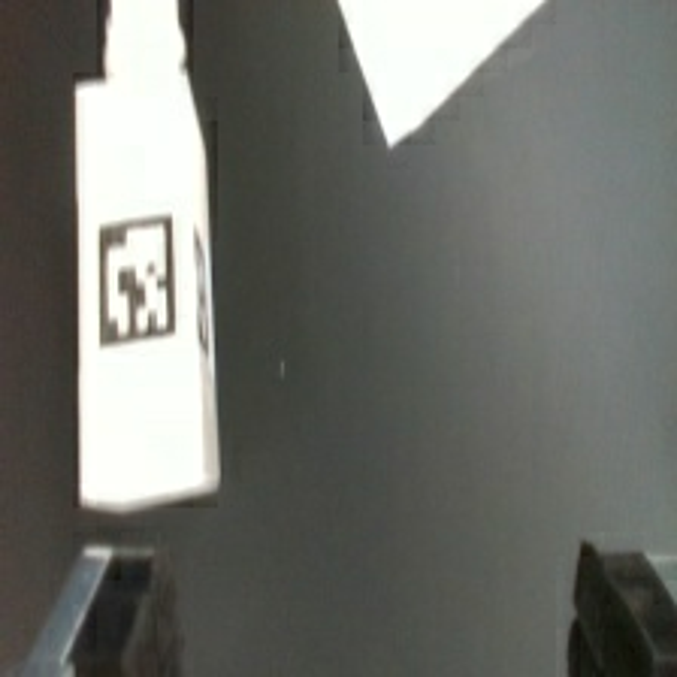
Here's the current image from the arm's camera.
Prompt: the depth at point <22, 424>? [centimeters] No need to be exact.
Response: 15 centimeters

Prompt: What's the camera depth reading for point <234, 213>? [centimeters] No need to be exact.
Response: 17 centimeters

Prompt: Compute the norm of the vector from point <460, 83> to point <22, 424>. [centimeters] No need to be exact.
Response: 16 centimeters

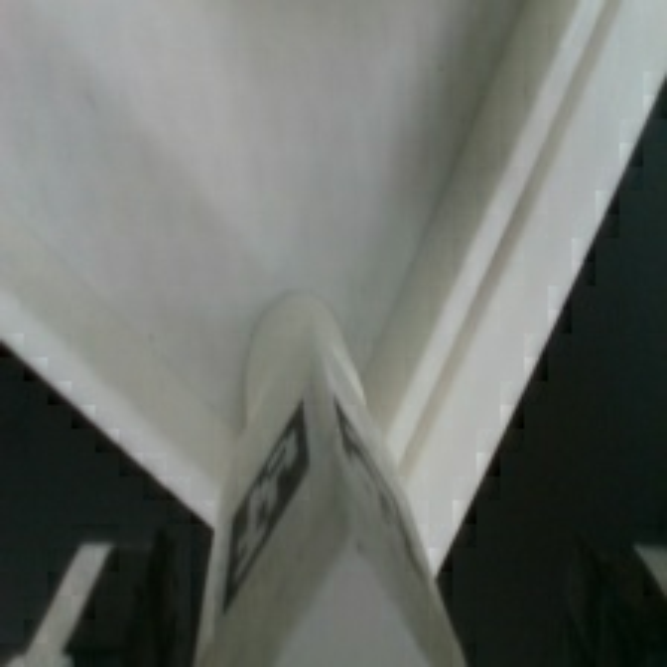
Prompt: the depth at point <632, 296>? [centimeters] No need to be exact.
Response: 18 centimeters

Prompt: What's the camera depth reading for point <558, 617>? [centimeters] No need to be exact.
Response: 20 centimeters

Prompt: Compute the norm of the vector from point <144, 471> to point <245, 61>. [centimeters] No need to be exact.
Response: 8 centimeters

